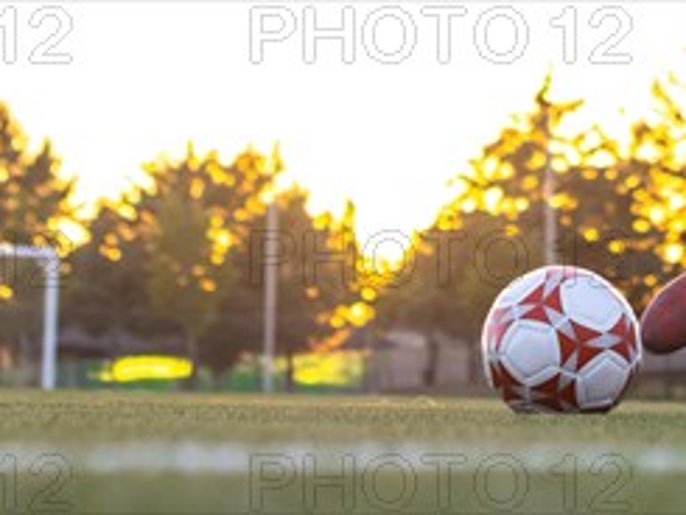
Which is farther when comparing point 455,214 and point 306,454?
point 455,214

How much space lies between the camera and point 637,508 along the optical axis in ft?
5.80

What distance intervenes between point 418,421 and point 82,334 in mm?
54068

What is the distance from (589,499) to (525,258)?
115ft

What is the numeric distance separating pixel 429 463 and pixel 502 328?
3.45 meters

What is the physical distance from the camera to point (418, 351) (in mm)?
56230

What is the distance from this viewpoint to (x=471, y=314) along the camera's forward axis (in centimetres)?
4410

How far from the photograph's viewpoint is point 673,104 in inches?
1470

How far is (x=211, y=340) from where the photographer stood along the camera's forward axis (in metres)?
49.9

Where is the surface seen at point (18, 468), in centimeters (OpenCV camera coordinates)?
(-33, 21, 194)

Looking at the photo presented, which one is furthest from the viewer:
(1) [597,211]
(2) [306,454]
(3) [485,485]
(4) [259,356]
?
(4) [259,356]

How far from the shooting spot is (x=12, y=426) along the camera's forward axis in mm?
2955

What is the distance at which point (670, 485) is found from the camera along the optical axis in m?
1.89

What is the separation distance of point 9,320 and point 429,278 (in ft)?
39.8

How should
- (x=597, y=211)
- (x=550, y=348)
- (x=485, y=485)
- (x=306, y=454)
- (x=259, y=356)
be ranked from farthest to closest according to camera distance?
1. (x=259, y=356)
2. (x=597, y=211)
3. (x=550, y=348)
4. (x=306, y=454)
5. (x=485, y=485)

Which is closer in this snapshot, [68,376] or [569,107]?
[569,107]

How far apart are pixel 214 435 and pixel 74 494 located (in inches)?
31.8

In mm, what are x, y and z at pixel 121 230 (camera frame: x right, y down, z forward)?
(-6221, -752, 53908)

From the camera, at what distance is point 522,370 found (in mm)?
5417

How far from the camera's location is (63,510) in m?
1.74

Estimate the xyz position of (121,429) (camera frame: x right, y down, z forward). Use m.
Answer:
(-0.33, 0.26, 2.84)

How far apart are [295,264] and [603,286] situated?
41632mm

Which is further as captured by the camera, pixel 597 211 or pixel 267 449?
pixel 597 211
